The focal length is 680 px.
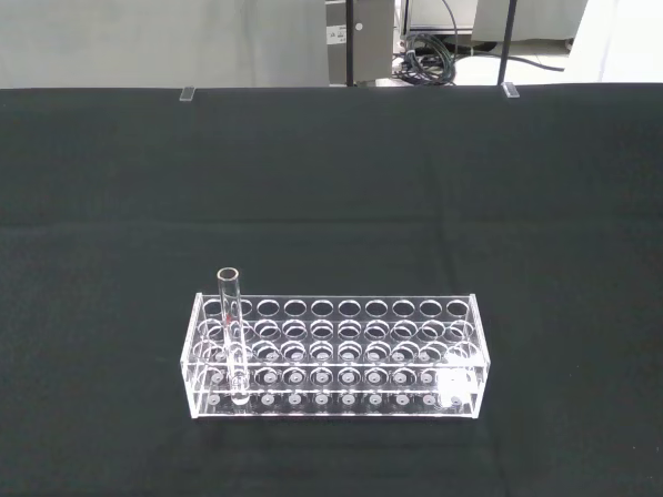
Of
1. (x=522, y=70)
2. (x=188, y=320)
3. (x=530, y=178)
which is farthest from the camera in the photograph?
(x=522, y=70)

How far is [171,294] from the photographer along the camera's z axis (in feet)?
2.359

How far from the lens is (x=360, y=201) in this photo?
0.848 metres

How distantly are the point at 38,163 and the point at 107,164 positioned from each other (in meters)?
0.090

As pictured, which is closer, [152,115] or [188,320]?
[188,320]

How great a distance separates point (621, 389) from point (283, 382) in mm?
308

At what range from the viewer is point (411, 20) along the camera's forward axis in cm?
269.8

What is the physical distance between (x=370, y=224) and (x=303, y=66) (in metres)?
1.195

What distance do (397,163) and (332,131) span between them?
12.2 cm

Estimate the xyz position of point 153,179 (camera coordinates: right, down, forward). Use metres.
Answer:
(-0.230, -0.090, 0.885)

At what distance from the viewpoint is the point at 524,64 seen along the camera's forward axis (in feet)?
8.417

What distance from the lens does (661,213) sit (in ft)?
2.716

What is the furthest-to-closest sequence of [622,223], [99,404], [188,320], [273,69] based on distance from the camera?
[273,69], [622,223], [188,320], [99,404]

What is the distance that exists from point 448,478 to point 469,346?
0.114m

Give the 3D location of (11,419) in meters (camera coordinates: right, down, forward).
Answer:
(-0.279, 0.150, 0.599)

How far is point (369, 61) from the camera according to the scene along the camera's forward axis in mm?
2401

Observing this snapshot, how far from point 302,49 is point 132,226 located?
3.908 ft

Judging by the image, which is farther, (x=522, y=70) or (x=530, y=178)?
(x=522, y=70)

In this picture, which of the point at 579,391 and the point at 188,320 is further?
the point at 188,320

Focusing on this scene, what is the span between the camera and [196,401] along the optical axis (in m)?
0.593

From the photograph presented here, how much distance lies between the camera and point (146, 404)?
61.1 centimetres

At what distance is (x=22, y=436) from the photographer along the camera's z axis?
58.6 centimetres

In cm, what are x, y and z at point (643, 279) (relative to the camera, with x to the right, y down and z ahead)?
(33.8, 3.3, 73.9)
